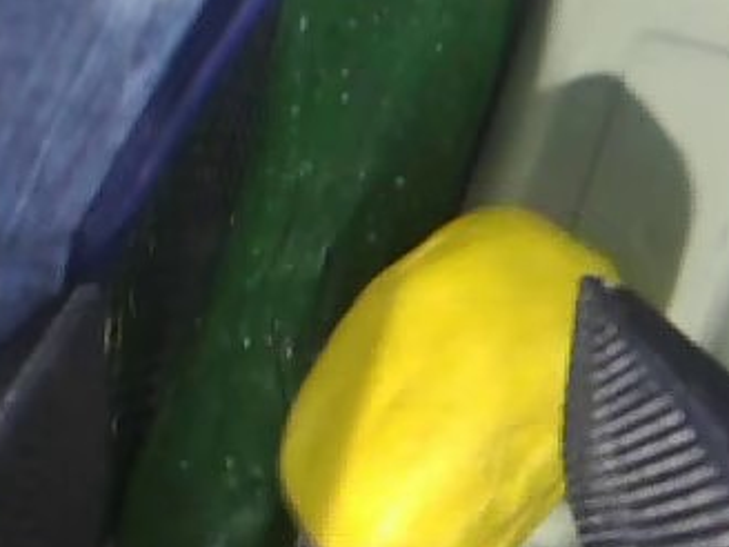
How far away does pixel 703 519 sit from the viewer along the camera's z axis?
0.086 meters

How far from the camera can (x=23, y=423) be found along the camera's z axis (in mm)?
95

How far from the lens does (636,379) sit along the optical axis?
100 mm

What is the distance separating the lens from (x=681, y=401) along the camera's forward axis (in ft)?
0.308

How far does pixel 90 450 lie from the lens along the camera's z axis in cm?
11.6

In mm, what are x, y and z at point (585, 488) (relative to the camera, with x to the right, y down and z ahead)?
(23, 22, 116)

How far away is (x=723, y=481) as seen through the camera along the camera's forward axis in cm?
8.4

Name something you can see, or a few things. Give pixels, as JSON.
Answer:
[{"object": "yellow fruit", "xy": [436, 410]}, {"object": "dark green cucumber", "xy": [347, 178]}, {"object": "lunch box", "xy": [647, 87]}]

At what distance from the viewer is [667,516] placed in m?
0.094

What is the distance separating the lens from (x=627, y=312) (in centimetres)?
11.0
